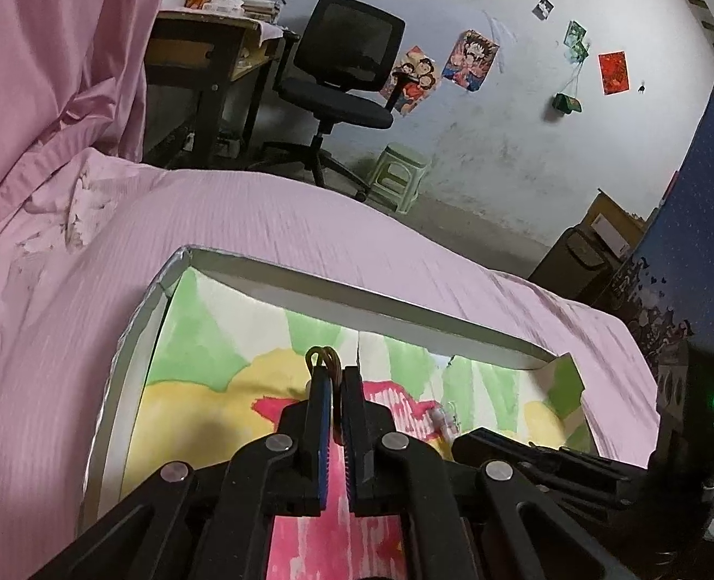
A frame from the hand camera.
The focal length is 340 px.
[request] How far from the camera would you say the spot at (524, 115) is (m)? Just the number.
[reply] 1.78
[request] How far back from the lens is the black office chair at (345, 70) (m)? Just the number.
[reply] 1.37
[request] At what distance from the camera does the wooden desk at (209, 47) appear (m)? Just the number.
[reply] 0.52
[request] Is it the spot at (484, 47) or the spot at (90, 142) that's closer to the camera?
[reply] spot at (90, 142)
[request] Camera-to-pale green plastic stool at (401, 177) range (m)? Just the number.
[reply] 1.74
